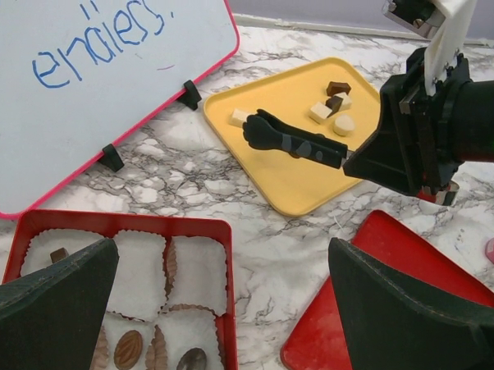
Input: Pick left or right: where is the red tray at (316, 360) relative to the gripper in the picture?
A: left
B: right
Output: B: right
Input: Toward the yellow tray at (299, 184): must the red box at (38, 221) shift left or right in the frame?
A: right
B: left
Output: A: right
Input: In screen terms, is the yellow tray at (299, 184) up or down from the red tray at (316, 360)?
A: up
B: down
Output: A: up
